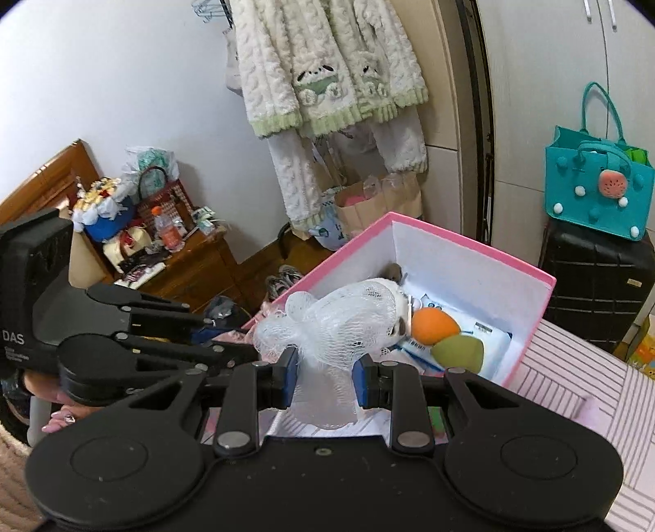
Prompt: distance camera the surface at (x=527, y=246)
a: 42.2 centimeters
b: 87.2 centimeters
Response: b

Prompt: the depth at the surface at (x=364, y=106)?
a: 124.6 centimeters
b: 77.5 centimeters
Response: b

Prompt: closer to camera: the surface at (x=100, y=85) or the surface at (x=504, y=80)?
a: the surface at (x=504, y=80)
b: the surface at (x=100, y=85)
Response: a

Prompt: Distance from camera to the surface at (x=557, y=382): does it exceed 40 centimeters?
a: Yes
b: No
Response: b

